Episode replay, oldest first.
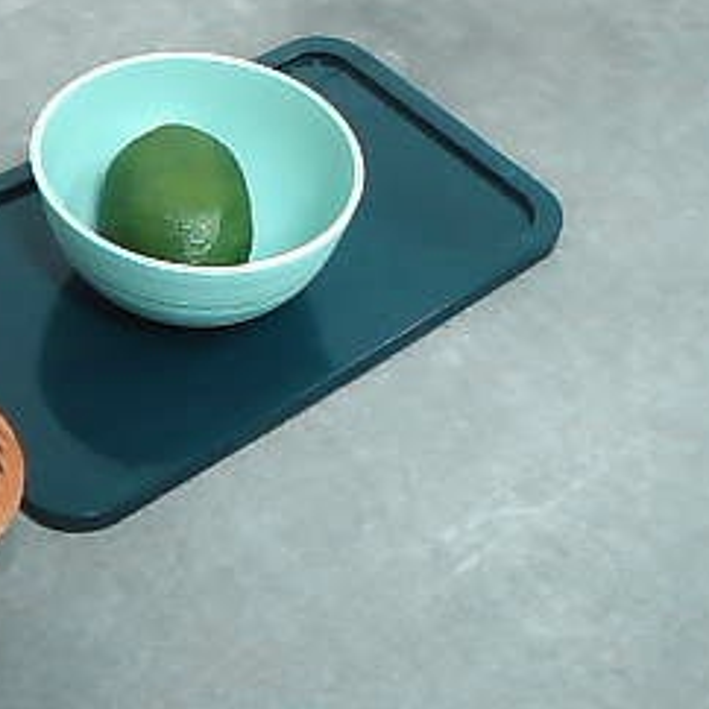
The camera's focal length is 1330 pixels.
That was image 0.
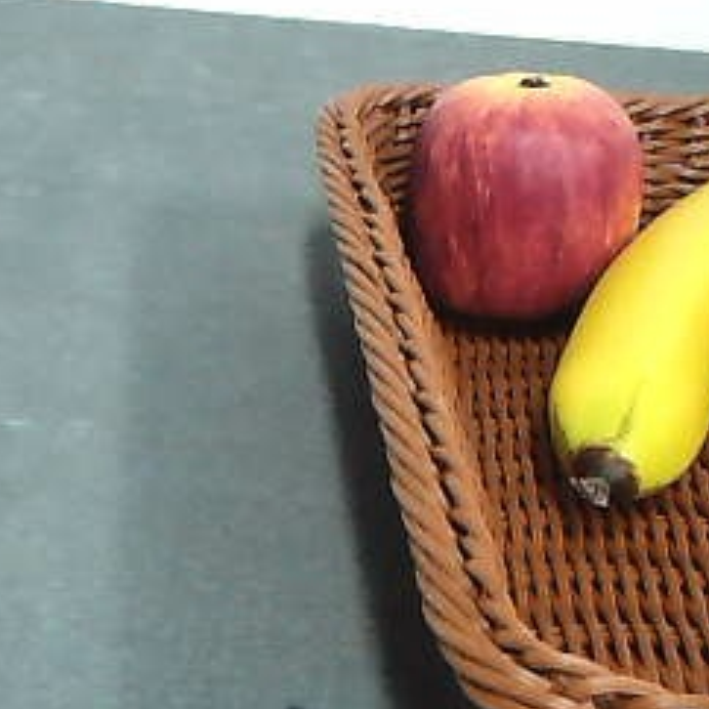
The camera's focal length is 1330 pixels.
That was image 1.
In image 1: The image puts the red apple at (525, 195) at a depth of 37.2 centimeters.
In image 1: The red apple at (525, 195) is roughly 6.7 centimeters across.
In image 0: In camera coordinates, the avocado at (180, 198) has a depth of 48.3 centimeters.
